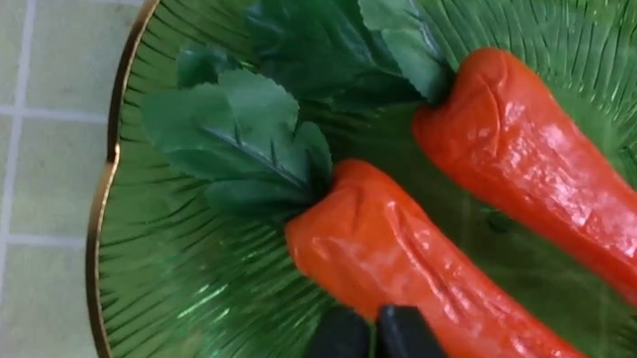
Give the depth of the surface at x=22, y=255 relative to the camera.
24.7cm
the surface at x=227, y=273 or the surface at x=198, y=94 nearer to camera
the surface at x=198, y=94
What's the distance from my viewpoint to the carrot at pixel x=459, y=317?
22.3cm
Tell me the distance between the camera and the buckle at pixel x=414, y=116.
not in frame
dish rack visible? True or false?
false
